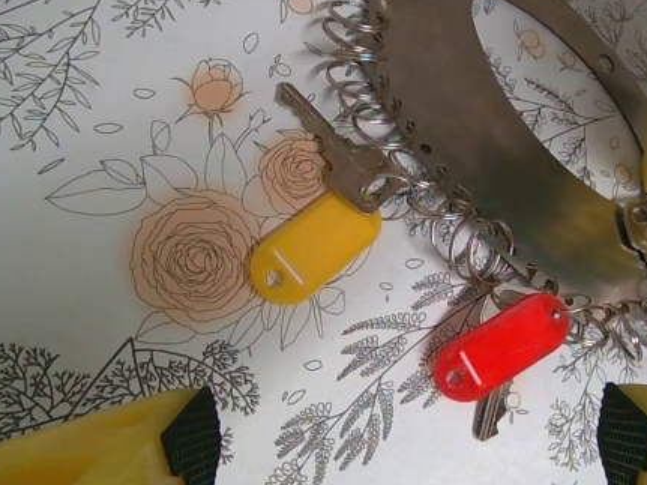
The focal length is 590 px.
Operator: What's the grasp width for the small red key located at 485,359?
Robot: Looks like 19 millimeters.
